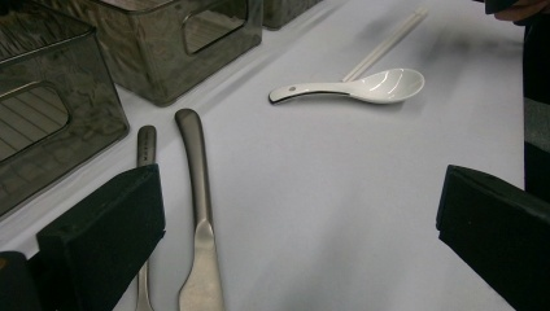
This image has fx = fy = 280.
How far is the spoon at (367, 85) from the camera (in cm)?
24.2
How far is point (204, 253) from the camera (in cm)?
15.6
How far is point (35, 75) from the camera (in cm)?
14.4
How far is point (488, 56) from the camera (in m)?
0.33
